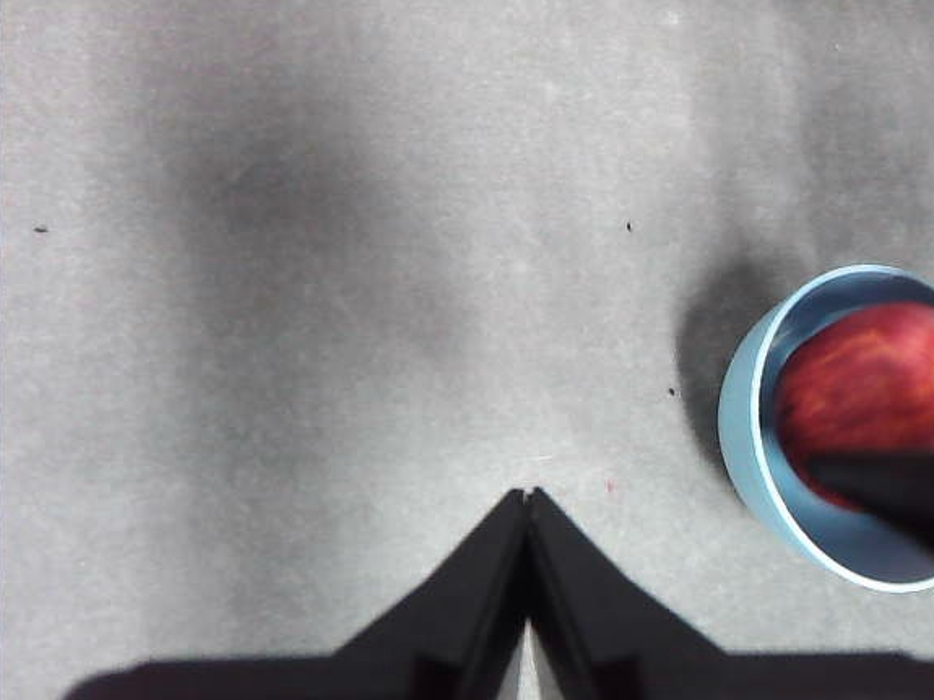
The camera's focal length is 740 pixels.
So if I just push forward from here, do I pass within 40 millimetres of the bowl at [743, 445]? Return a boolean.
False

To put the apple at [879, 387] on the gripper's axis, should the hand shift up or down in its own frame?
down

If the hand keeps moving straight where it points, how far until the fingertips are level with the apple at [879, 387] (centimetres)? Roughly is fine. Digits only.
11

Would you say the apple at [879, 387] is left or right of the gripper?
right

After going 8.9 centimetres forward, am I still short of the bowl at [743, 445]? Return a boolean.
True

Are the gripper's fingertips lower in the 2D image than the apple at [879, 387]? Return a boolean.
True

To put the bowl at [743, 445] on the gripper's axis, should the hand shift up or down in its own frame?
down

